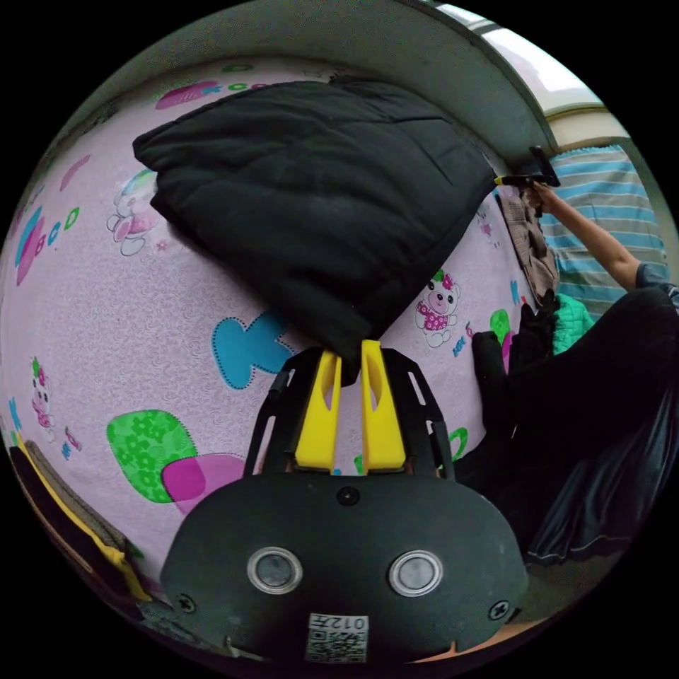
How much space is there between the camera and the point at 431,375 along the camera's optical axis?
0.24 metres

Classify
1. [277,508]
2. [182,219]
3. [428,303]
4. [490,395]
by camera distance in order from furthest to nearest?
[490,395] > [428,303] > [182,219] > [277,508]

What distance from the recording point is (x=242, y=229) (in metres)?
0.12

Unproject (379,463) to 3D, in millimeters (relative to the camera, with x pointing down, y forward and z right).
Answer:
(41, 61, 13)

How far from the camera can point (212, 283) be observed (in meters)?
0.14

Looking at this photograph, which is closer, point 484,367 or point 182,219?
point 182,219

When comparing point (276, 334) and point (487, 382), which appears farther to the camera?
point (487, 382)

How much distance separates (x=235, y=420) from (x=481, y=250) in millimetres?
455

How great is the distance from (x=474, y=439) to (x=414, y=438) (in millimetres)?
350

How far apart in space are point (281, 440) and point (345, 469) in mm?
168

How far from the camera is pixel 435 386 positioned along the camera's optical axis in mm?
241

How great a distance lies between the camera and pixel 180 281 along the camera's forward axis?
0.13m

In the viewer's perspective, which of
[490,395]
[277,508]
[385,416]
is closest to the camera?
[277,508]

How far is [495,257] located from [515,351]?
0.21 metres

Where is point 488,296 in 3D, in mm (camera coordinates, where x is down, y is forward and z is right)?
(-88, 299, 269)

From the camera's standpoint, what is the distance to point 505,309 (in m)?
0.33

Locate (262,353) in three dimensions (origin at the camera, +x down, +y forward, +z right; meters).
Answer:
(0.007, 0.161, -0.067)

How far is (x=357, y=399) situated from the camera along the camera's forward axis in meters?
0.20

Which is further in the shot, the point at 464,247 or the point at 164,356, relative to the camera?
the point at 464,247

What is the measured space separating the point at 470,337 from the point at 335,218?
26.5 cm

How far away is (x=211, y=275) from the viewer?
140 millimetres

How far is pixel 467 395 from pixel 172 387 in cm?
37.5

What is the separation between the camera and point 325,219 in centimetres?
12.5
